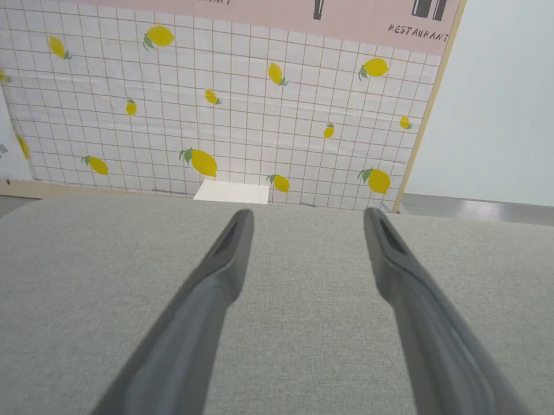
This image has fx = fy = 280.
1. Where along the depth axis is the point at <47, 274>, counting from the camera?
11.5 inches.
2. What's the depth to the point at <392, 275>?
3.1 inches.
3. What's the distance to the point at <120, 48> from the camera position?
29.4 inches.
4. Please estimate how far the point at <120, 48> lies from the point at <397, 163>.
34.6 inches.
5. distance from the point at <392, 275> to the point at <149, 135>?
36.7 inches.
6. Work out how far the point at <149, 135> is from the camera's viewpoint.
34.4 inches.
